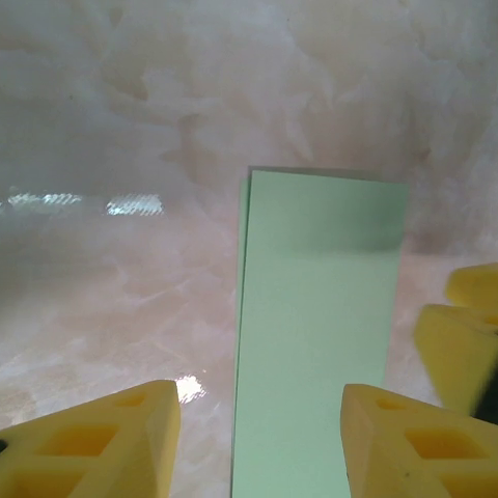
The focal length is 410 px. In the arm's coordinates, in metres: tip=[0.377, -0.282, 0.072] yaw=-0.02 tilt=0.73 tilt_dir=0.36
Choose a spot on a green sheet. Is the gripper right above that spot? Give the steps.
Green sheet: at (321, 249)
Where the gripper would land: (154, 328)
Offset right in the image ≈ 0.077 m
Offset up in the image ≈ 0.018 m
Image right, in the arm's axes = (cos(yaw), sin(yaw)) = (cos(-0.02), sin(-0.02)) = (1.000, -0.020)
Image up, in the arm's axes = (-sin(yaw), cos(yaw)) = (0.020, 1.000)
Move = offset right × image right + offset up × image up = 0.077 × (1.000, -0.020) + 0.018 × (0.020, 1.000) = (0.077, 0.016) m
New position = tip + move = (0.377, -0.282) + (0.077, 0.016) = (0.454, -0.266) m
Distance to move = √(0.077² + 0.016²) = 0.079 m
Lined up (within 0.02 m)? 0.079 ≥ 0.02, so no
